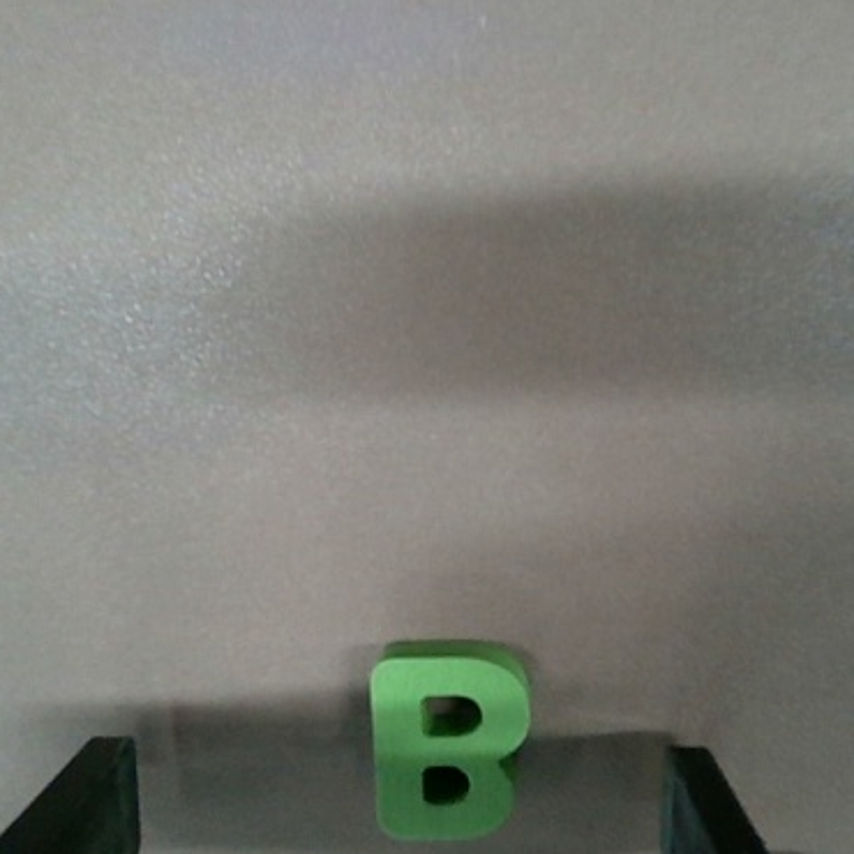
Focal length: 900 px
### In the image from the wrist camera, what shift lines the gripper up on the small green letter, in cm? Roughly is fine.
1 cm to the right and 2 cm up

